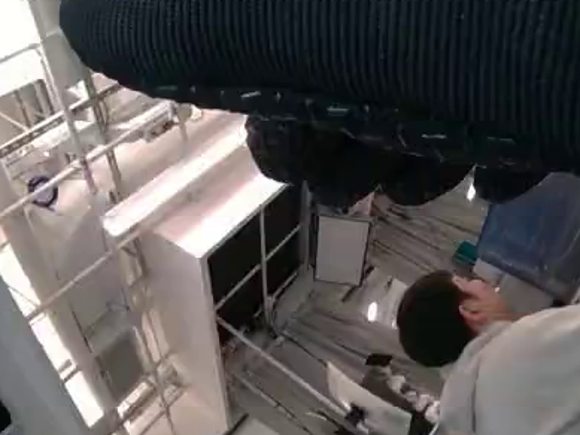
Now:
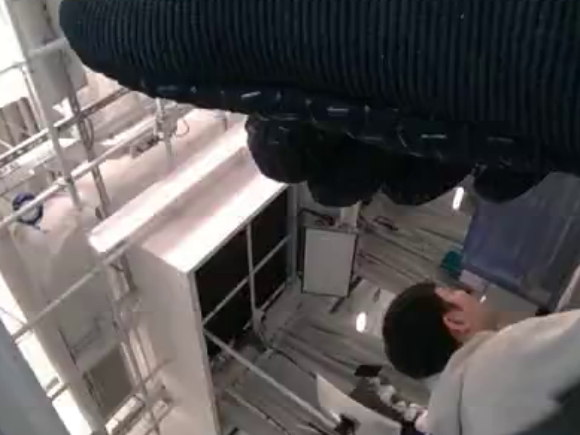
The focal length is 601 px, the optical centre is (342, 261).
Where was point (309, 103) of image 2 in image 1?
on the gripper
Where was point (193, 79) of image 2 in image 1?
on the gripper
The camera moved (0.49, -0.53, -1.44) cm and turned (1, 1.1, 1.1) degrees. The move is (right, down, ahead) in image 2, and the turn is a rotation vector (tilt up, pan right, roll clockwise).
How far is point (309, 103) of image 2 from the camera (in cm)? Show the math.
Same point in image 1: it moves with the camera, so can't triangulate
Depth ≈ 8.7 cm
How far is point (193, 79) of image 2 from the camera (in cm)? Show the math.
Same point in image 1: it moves with the camera, so can't triangulate
Depth ≈ 8.9 cm
